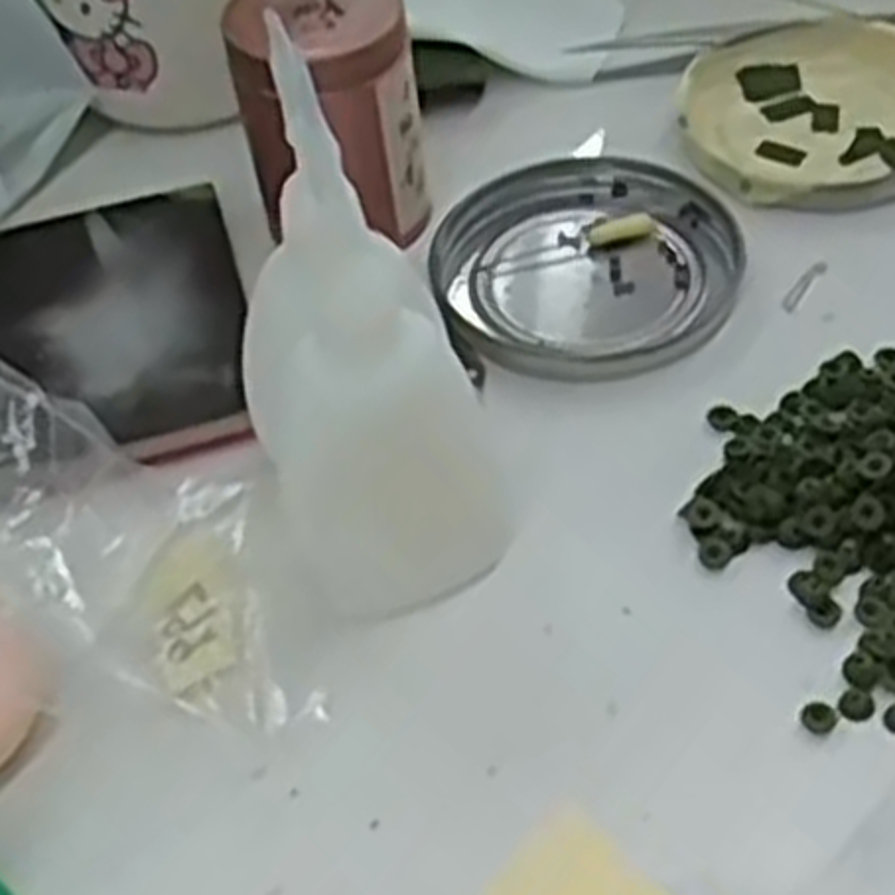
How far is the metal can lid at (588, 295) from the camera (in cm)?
40.3
